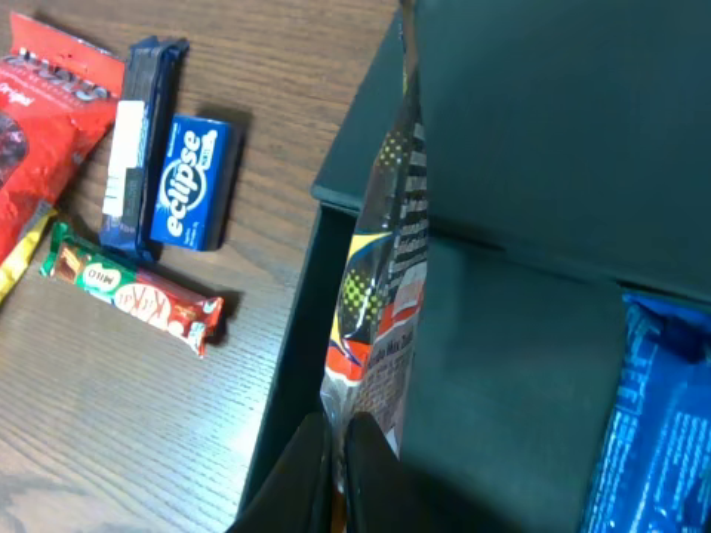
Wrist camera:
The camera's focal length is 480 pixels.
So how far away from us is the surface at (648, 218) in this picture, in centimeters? 17.8 centimeters
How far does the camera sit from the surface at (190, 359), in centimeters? 30.5 centimeters
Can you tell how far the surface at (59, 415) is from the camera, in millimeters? 333 millimeters
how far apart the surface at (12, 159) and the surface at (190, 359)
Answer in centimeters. 16.6 centimeters
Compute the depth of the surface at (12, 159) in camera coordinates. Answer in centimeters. 28.7 centimeters
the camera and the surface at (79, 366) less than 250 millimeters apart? nope
